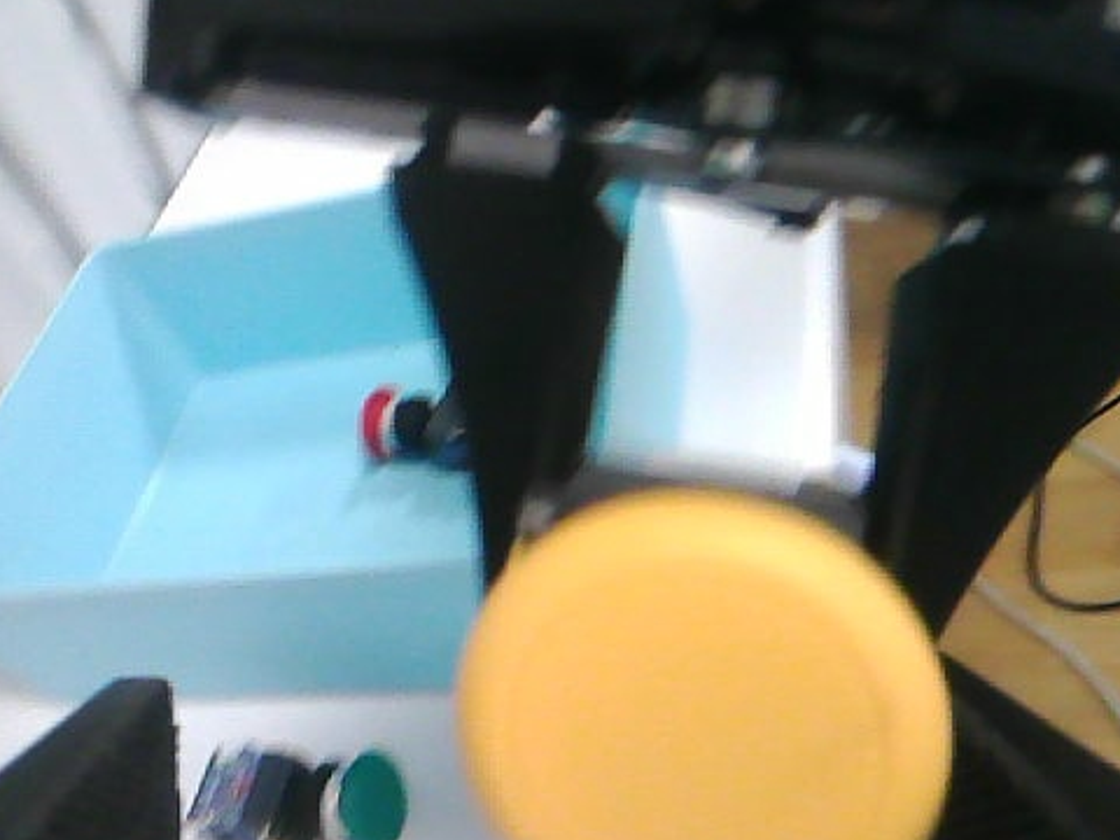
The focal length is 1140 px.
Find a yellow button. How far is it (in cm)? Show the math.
Position in the image: (705, 710)
Endpoints: (460, 714), (948, 714)
Apparent span = 948 - 460 = 488 px
Physical span: about 3.5 cm
Depth = focal length * physical span / apparent span = 1140 * 3.5 / 488 = 8.2 cm
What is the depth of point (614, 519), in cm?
8.4
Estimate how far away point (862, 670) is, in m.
0.080
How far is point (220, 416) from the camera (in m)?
0.641
